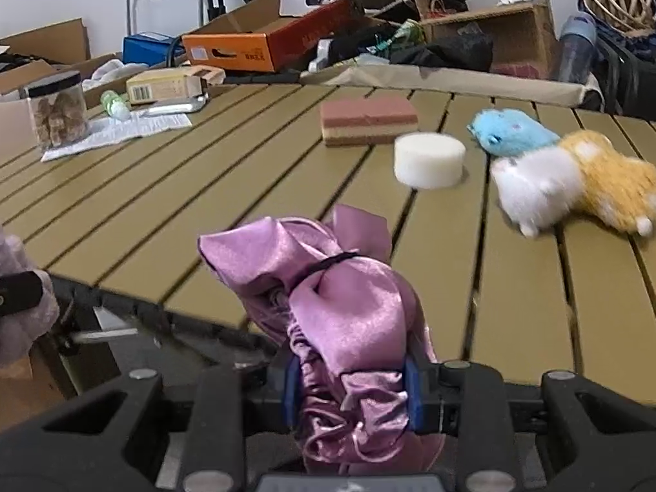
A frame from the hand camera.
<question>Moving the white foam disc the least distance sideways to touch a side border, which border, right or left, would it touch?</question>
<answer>right</answer>
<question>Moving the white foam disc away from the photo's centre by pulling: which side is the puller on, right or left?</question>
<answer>right</answer>
